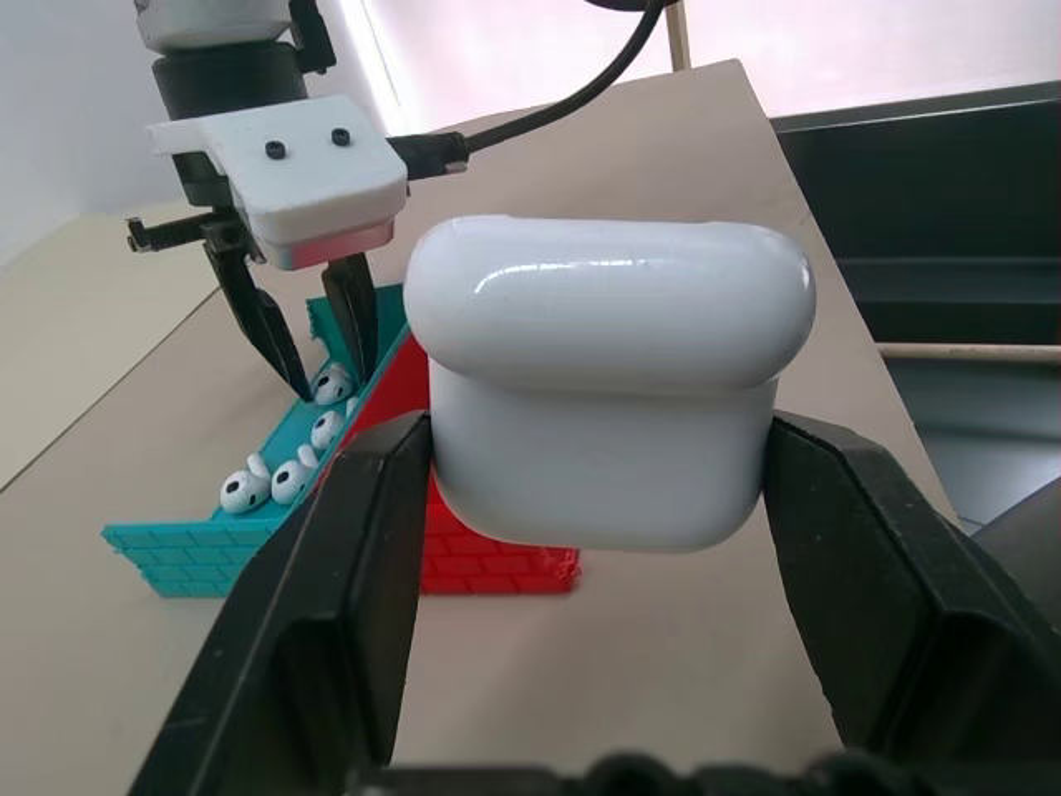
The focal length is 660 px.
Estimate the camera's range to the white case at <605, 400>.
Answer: The camera is 4 in from the white case at <605, 400>.
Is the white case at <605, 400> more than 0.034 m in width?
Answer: Yes.
